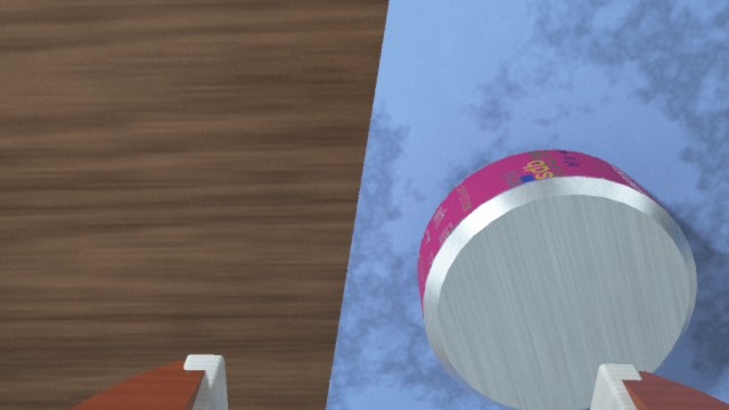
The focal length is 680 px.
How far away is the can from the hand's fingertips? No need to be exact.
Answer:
around 10 centimetres
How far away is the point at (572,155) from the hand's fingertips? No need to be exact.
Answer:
around 12 centimetres
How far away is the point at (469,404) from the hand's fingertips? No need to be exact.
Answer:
around 15 centimetres
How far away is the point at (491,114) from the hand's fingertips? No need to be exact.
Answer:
around 12 centimetres
